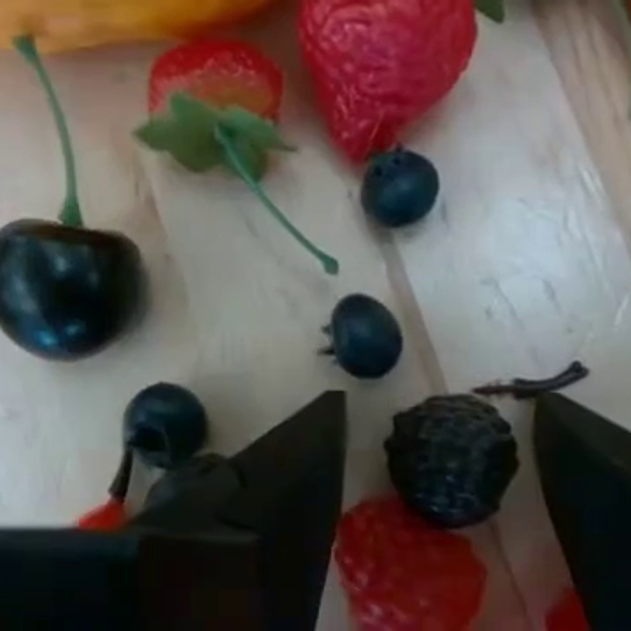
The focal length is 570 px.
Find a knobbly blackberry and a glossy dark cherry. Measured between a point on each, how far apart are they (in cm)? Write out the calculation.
Knobbly blackberry: pixel (453, 458), depth ≈ 9.7 cm
Glossy dark cherry: pixel (63, 284), depth ≈ 9.7 cm
Offset in the image plane ≈ 7.2 cm
Depth offset = 9.7 − 9.7 = 0.0 cm
Straight-line distance = √(offset in the image plane² + depth offset²) = √(7.2² + 0.0²) = 7.2 cm
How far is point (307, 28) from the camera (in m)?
0.10
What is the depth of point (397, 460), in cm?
10.2
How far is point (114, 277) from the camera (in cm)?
10.0
